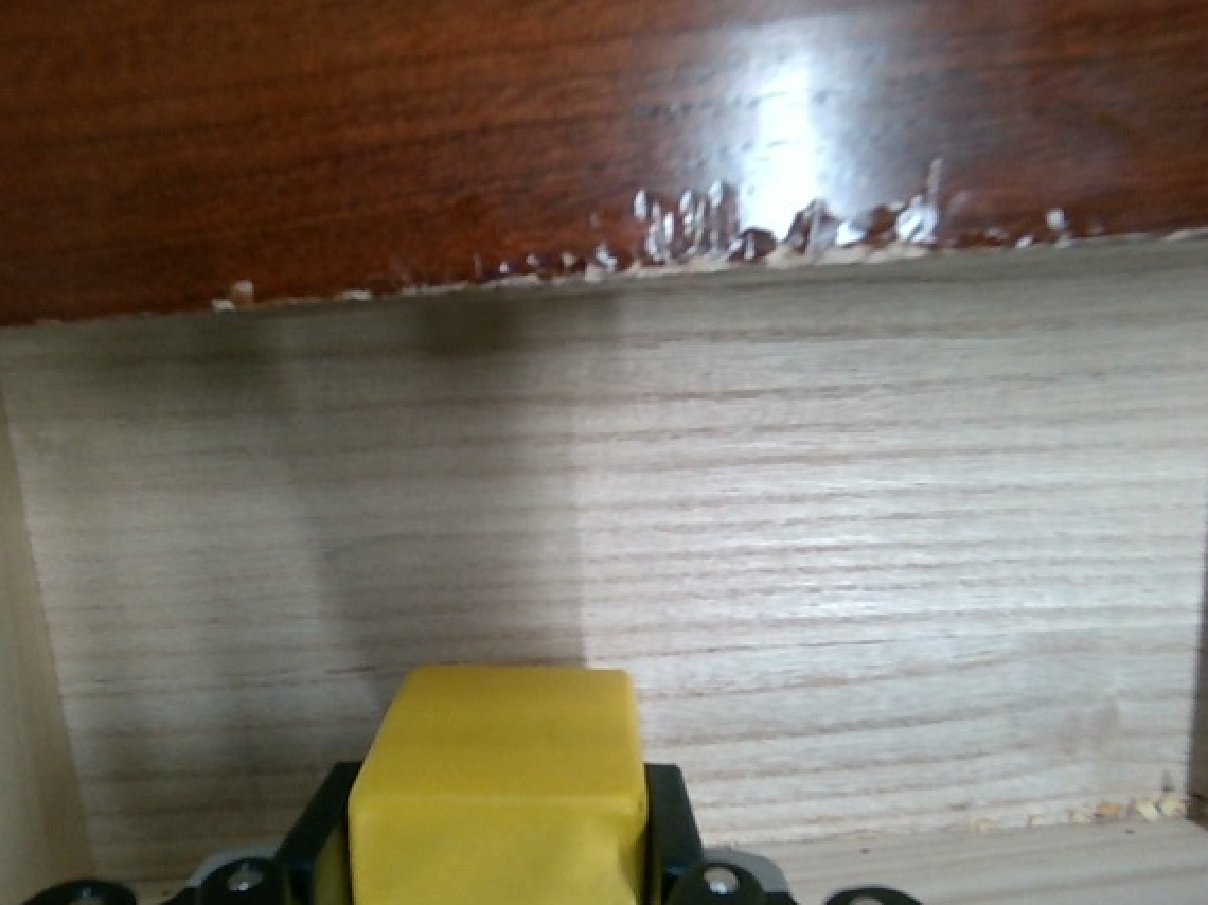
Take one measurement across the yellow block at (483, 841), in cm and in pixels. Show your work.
Real size ≈ 4.8 cm
Edges: (348, 841), (643, 841)
Apparent size = 643 - 348 = 295 px
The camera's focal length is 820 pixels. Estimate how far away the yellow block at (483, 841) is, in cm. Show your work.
Depth = focal length * real size / apparent size = 820 * 4.8 / 295 = 13.3 cm
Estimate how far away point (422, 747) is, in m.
0.15
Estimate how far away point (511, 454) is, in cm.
19.6
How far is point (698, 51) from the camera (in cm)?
10.3
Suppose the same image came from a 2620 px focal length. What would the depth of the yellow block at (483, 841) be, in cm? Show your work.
Depth = focal length * real size / apparent size = 2620 * 4.8 / 295 = 42.6 cm
